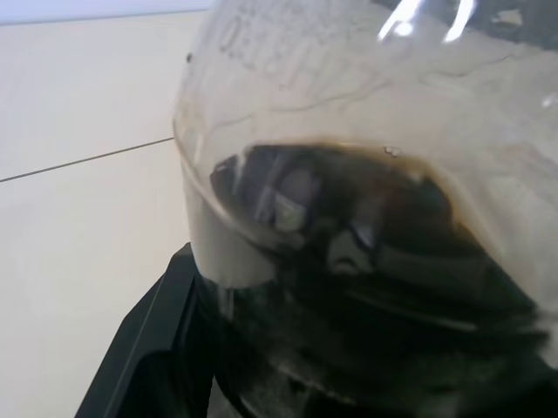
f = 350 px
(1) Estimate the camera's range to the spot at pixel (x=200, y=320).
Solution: 6.7 centimeters
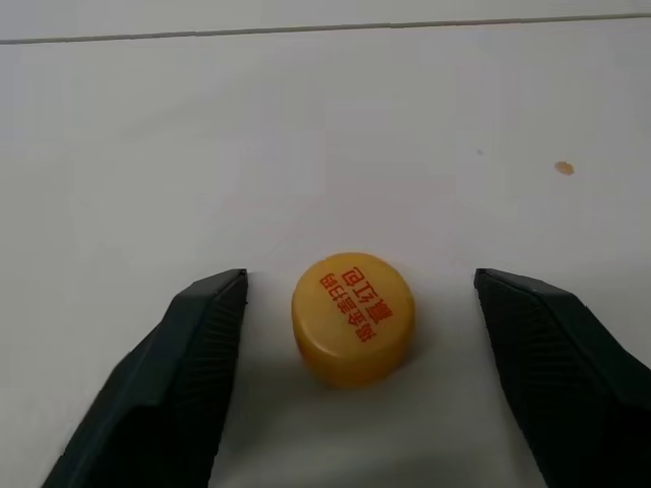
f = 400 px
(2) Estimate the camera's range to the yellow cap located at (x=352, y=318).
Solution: 8.3 centimeters
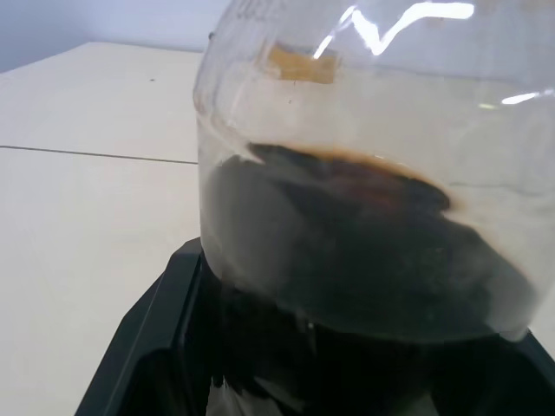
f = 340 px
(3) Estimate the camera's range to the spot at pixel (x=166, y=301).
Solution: 6.3 centimeters
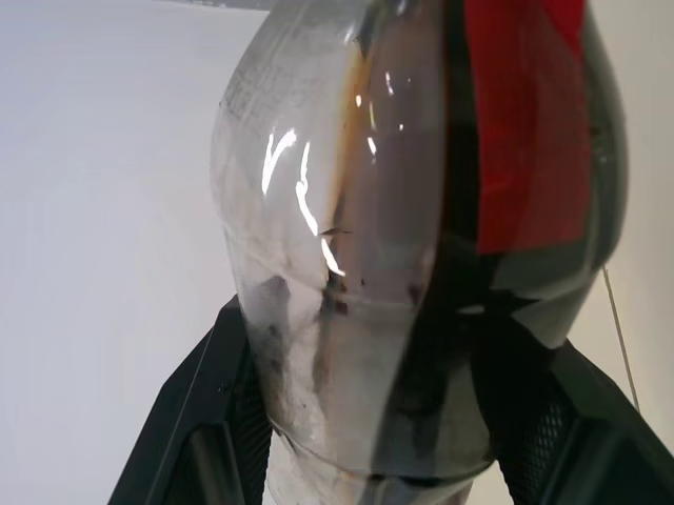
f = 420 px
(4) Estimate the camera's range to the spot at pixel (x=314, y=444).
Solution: 7.1 centimeters
